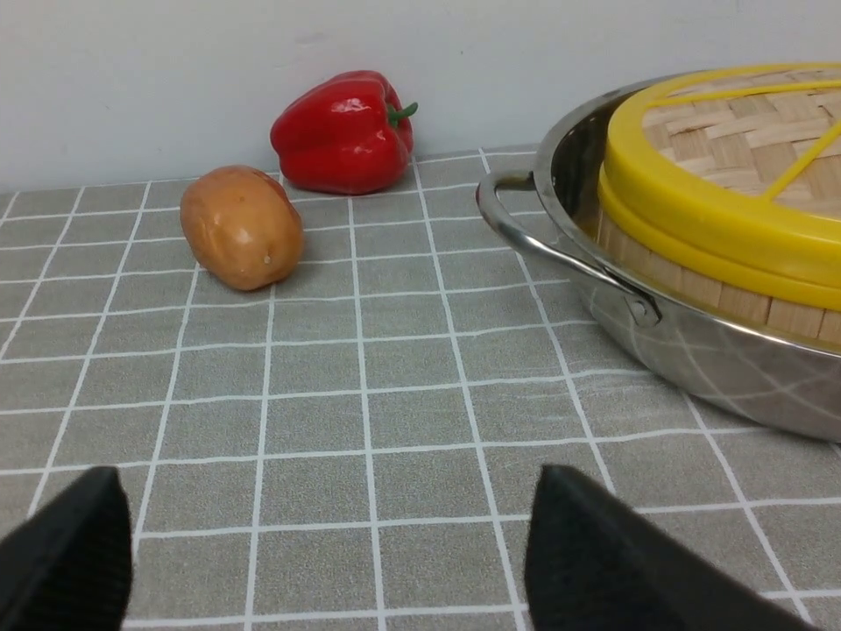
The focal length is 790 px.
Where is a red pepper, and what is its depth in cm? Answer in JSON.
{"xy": [342, 134], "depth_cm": 48.9}
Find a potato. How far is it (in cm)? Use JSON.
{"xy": [241, 220], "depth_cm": 41.4}
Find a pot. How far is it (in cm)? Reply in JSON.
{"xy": [778, 378], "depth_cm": 28.2}
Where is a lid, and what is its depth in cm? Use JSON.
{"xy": [735, 169], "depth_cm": 30.3}
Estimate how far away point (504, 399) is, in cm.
35.4
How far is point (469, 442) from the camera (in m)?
0.33
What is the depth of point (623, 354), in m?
0.37
